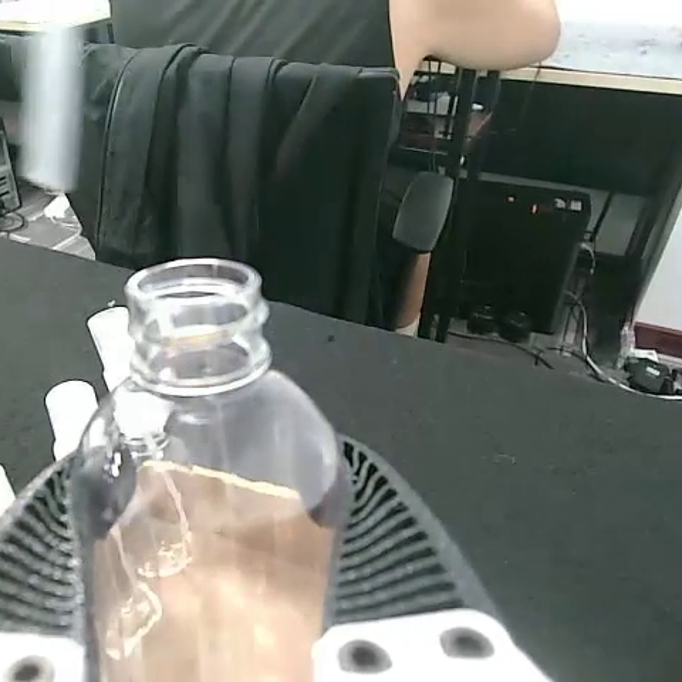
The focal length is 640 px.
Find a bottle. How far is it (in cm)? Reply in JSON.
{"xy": [212, 489], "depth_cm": 10.2}
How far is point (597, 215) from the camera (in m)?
1.828
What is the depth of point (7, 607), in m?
0.085
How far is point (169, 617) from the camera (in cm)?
10.5
